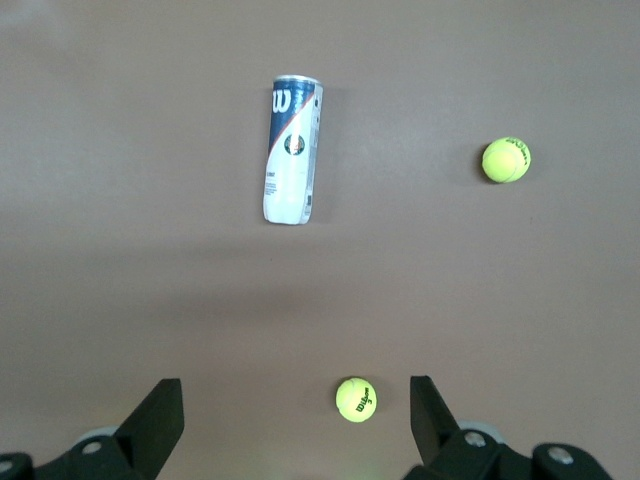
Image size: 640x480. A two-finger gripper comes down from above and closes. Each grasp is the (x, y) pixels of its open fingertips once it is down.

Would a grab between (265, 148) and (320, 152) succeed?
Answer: Yes

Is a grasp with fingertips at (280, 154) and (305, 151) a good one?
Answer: No

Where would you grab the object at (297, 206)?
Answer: [[262, 150], [322, 156]]

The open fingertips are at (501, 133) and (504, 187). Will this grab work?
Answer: Yes

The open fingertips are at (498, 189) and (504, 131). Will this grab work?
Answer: Yes

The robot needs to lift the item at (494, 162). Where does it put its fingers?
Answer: [[501, 132], [504, 188]]

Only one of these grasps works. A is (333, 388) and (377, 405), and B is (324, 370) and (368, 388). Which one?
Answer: A

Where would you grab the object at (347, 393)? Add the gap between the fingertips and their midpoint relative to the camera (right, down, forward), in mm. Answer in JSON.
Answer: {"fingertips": [[331, 399], [381, 394]], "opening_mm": 85, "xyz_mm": [57, 264, 656]}

